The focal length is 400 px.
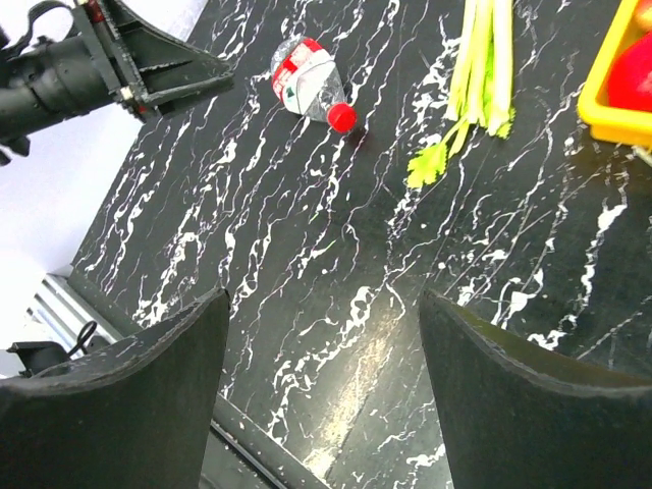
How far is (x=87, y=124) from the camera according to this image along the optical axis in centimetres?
67.7

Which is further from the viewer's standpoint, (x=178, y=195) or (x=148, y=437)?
(x=178, y=195)

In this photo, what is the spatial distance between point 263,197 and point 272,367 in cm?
22.4

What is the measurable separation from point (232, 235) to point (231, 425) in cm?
24.3

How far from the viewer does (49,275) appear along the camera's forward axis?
72.9 cm

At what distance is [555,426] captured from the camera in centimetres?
6.0

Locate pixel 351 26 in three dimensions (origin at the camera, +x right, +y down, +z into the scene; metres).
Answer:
(0.031, -0.310, 0.553)

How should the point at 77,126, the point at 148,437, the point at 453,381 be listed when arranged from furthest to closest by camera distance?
1. the point at 77,126
2. the point at 453,381
3. the point at 148,437

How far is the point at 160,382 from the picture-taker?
0.087 meters

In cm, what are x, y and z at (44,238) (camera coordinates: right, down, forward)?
(-50.8, -1.8, 70.2)

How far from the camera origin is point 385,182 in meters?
0.467

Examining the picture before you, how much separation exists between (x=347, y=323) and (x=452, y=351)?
0.340 meters

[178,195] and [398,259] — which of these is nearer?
[398,259]

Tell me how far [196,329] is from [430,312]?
7.3cm

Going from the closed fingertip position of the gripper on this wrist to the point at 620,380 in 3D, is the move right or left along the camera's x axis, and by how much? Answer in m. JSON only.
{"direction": "right", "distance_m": 0.052}

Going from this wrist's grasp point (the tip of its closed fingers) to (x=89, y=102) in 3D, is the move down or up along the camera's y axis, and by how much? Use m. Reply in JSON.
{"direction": "up", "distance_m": 0.142}

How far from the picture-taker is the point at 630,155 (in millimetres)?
362

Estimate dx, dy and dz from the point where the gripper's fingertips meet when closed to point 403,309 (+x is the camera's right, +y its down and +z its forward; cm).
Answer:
(7.9, 4.4, 27.1)

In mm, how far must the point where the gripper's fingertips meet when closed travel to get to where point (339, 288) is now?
311

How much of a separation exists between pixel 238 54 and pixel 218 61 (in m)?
0.336

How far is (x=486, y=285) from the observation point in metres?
0.389

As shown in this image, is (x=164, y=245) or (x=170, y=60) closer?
(x=170, y=60)

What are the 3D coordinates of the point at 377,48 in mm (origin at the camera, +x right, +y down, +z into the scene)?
(62, -264, 523)

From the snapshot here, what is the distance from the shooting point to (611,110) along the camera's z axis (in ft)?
1.057

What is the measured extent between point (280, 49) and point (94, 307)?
19.87 inches

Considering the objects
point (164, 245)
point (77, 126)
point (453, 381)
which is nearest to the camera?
point (453, 381)

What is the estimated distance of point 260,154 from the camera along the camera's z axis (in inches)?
22.35
